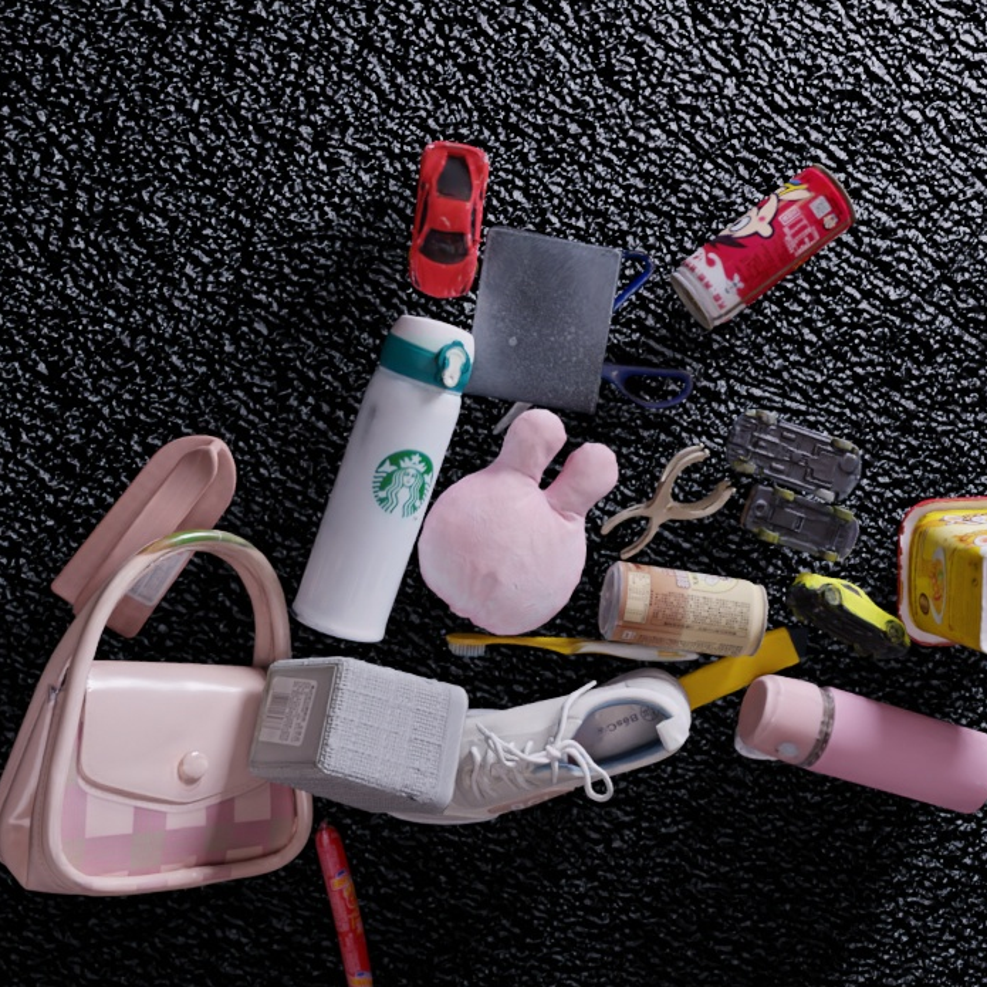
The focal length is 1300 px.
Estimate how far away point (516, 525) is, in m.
0.906
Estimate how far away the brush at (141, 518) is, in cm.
87.6
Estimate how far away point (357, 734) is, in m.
0.836
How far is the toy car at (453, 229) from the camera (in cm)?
90.3
